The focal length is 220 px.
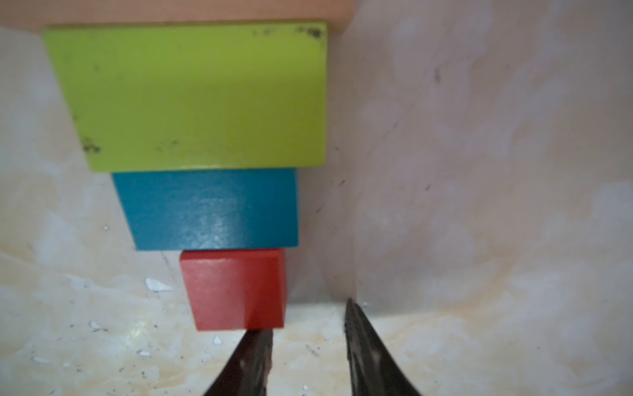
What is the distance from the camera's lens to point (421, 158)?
72 mm

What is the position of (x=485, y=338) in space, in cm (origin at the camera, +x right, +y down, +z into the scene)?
(8.1, 6.3, 10.2)

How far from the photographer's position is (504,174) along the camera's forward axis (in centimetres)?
7.4

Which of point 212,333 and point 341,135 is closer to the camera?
point 341,135

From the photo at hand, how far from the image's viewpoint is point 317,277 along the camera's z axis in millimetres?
88

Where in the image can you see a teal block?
[209,210]

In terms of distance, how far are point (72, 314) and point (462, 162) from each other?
6.45 inches

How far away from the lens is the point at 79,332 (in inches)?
3.89

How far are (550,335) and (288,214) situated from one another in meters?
0.135

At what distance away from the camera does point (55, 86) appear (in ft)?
0.209

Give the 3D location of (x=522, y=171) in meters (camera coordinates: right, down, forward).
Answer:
(0.071, -0.006, 0.074)

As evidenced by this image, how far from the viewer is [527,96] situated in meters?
0.066

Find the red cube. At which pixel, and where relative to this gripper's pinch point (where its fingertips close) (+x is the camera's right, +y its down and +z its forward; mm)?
(237, 290), offset (-23, -22, -25)

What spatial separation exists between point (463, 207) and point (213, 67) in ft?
0.284

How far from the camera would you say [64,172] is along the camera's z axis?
0.073 meters

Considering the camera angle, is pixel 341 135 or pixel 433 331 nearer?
pixel 341 135

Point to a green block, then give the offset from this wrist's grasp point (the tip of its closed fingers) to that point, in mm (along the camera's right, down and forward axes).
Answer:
(192, 95), offset (-27, -71, -45)

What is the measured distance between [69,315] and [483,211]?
0.171 metres

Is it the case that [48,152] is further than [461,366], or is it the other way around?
[461,366]

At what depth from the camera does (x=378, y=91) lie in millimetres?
64
